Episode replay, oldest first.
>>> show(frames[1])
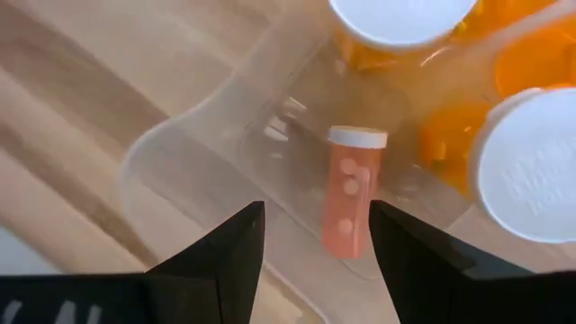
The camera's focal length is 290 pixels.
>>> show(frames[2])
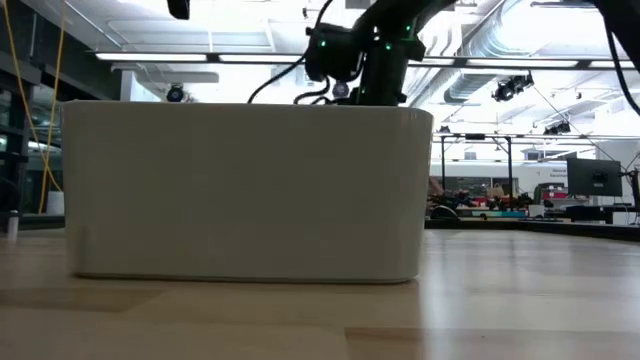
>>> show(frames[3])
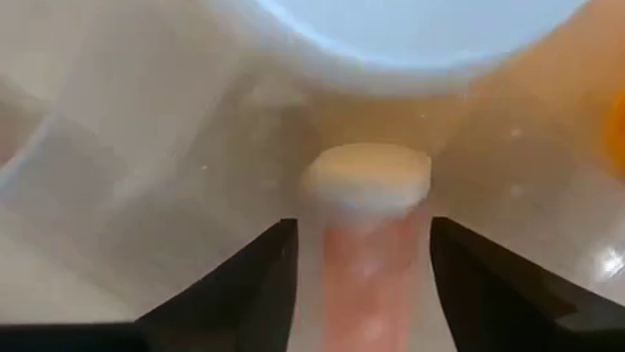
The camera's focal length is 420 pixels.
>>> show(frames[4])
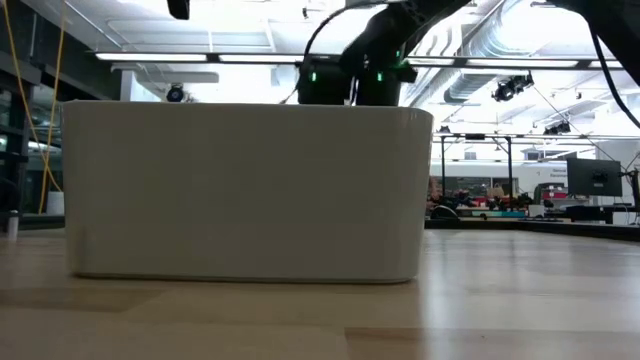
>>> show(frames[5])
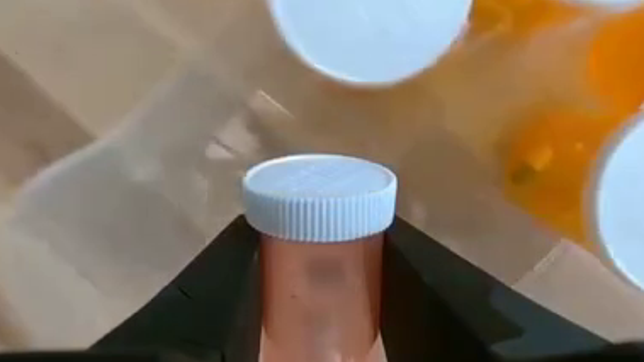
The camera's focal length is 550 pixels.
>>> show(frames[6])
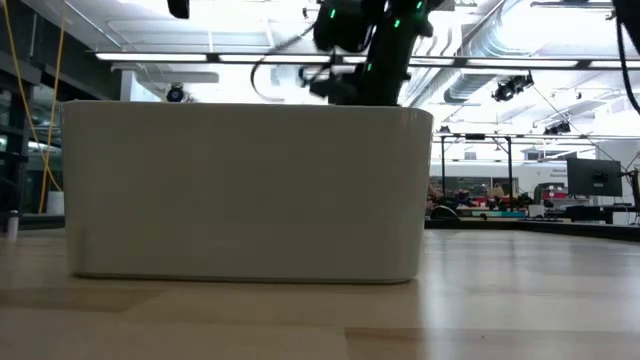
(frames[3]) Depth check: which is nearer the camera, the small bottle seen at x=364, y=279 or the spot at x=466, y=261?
the spot at x=466, y=261
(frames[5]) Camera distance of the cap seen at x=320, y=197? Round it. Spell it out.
nine centimetres
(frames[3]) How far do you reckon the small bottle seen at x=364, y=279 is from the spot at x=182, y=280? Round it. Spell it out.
six centimetres
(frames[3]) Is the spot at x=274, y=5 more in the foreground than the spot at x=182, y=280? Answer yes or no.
yes
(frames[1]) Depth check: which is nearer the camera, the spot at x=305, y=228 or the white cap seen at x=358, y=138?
the white cap seen at x=358, y=138
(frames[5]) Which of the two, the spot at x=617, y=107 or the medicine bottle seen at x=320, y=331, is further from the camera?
the spot at x=617, y=107
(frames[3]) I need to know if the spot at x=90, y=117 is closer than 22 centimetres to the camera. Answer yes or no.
yes
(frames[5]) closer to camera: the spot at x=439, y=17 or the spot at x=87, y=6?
the spot at x=439, y=17
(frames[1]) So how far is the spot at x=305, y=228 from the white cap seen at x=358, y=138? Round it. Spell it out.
seven centimetres
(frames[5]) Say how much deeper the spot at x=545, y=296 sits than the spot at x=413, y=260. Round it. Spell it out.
eleven centimetres
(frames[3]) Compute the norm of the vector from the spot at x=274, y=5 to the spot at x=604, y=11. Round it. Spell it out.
eight centimetres
